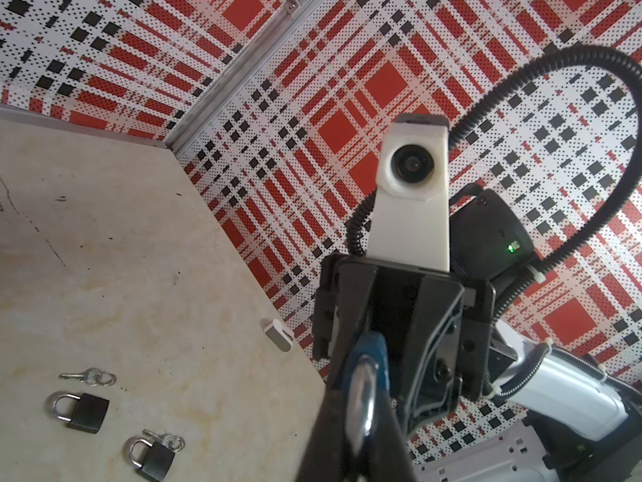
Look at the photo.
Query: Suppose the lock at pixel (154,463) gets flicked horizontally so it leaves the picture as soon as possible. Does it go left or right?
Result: left
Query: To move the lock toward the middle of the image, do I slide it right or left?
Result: right
